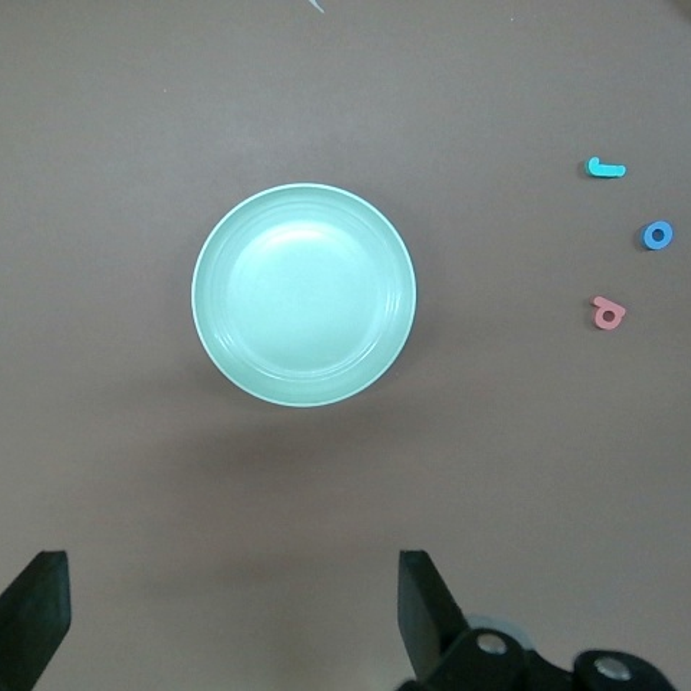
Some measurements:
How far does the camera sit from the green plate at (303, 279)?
about 51.1 cm
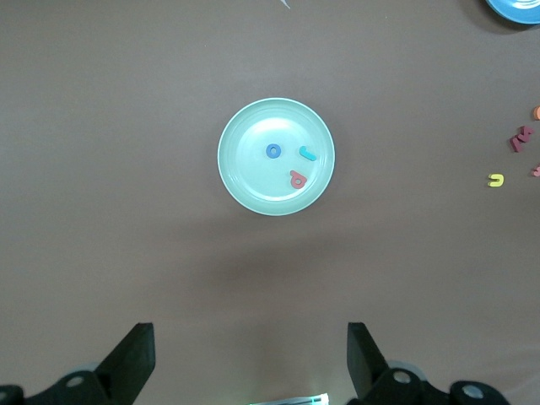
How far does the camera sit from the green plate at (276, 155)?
about 57.1 cm
